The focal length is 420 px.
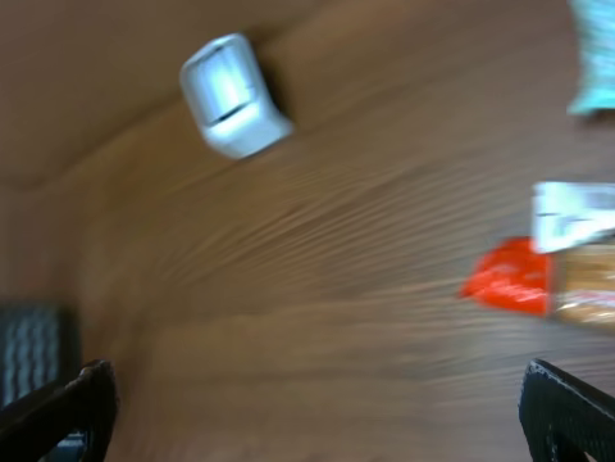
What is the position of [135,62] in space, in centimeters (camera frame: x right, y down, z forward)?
(-25.7, -25.1, 62.0)

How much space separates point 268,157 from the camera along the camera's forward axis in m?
0.553

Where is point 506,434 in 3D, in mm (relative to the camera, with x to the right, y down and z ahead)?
(169, 173, 347)

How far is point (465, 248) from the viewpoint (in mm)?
388

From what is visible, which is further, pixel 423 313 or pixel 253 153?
pixel 253 153

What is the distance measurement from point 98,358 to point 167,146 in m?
0.386

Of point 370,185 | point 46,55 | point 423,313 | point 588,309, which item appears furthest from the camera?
point 46,55

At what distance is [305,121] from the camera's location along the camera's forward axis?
20.63 inches

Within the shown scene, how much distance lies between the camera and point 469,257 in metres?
0.385

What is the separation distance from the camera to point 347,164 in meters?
0.479

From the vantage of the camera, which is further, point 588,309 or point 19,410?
point 588,309

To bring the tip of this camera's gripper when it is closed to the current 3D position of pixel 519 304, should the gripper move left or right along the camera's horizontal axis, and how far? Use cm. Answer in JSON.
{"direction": "right", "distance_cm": 15.9}

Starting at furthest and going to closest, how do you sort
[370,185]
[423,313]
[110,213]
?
1. [110,213]
2. [370,185]
3. [423,313]

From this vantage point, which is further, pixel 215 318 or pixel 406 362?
pixel 215 318

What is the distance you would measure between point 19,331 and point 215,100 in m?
0.513

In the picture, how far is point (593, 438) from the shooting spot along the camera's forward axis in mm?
69

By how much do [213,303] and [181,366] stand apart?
0.109m

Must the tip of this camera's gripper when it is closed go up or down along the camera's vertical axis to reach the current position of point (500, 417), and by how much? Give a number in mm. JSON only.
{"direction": "down", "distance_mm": 126}

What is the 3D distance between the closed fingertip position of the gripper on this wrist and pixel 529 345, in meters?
0.319

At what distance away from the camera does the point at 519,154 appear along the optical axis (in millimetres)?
371

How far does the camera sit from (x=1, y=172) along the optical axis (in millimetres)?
930

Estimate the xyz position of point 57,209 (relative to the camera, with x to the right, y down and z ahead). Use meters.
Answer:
(-0.536, -0.045, 0.895)

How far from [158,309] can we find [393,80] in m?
0.474

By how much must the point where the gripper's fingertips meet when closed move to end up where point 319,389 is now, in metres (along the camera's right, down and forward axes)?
(0.012, 0.141, 0.365)

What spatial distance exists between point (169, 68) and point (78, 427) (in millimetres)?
649

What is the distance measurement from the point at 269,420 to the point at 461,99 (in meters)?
0.416

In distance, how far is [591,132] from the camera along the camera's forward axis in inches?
13.39
